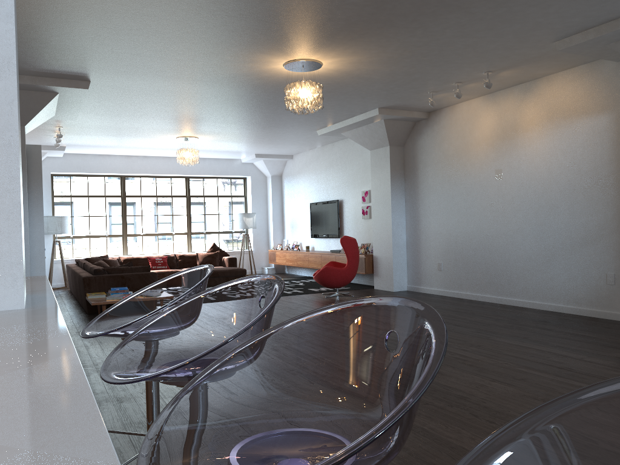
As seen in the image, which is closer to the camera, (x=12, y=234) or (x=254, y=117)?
(x=12, y=234)

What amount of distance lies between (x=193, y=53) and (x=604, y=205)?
489 centimetres

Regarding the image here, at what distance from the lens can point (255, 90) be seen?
7092 millimetres

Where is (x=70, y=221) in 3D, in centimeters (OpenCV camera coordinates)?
(-550, -24, 1234)

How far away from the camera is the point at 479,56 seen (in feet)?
19.4

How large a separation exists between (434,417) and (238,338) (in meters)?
2.30

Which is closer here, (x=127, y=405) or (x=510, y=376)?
(x=127, y=405)

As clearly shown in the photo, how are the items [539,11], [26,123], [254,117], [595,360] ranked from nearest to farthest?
[595,360] < [539,11] < [26,123] < [254,117]

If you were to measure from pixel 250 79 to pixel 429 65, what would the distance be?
7.03ft

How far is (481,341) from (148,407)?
156 inches

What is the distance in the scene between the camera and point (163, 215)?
13.3 metres

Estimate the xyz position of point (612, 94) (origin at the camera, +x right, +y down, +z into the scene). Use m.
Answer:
(3.41, -1.56, 6.06)

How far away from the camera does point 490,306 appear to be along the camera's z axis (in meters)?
7.42

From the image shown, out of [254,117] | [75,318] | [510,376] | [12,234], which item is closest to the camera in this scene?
[12,234]

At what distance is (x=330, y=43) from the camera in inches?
212

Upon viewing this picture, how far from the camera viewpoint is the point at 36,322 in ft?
5.91

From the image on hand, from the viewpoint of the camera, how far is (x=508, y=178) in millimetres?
7411

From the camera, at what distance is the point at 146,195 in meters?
13.2

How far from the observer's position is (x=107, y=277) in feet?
25.8

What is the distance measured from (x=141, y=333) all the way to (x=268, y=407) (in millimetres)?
690

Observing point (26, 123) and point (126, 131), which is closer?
point (26, 123)

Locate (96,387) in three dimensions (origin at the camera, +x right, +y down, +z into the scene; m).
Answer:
(-1.60, 1.17, 4.03)

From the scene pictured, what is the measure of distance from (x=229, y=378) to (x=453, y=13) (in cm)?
449
